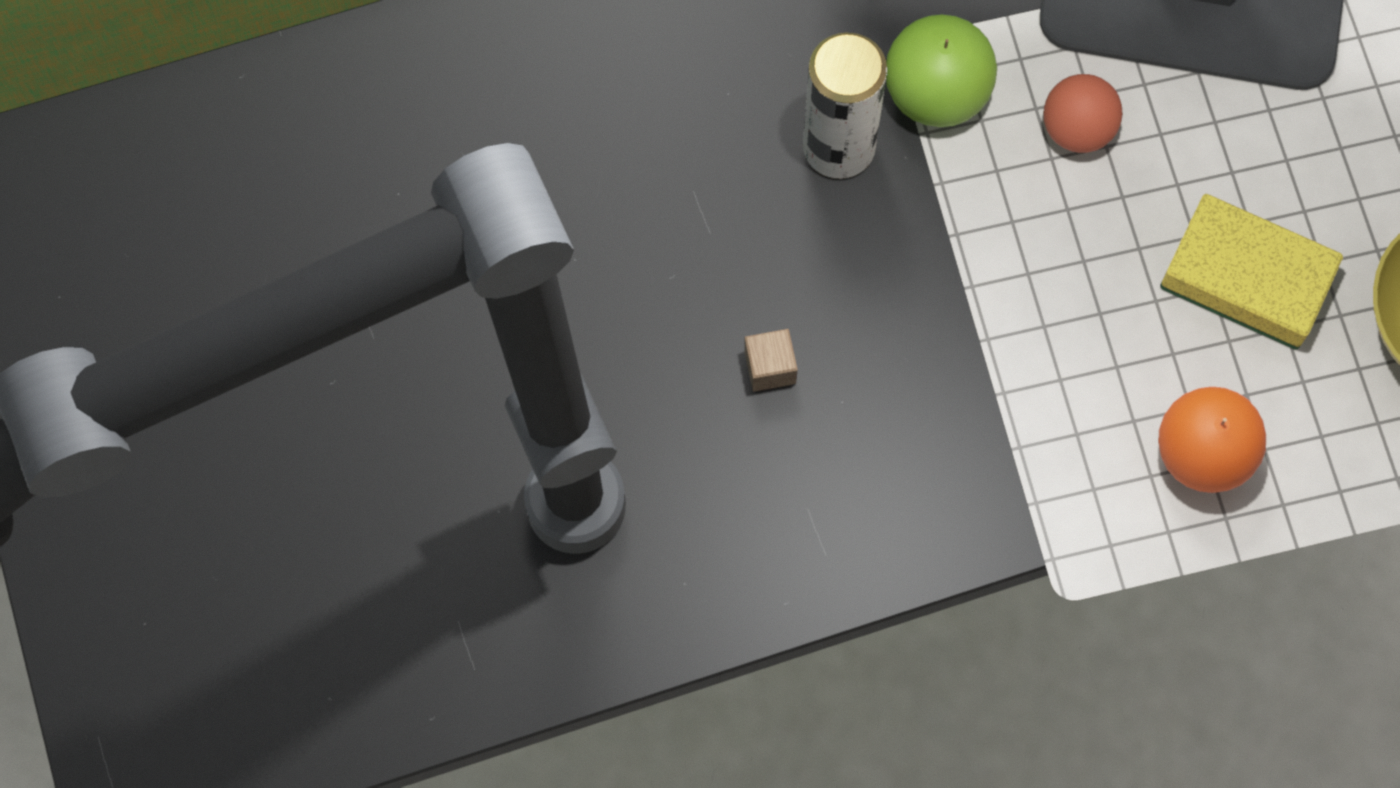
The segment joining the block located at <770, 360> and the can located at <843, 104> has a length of 0.18 m.
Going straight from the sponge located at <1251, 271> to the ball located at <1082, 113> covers 0.16 m.
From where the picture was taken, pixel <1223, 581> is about 2.45 m away.
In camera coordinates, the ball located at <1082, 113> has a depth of 1.69 m.
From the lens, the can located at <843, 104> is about 1.61 m away.
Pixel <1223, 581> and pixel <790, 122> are 0.94 m apart.
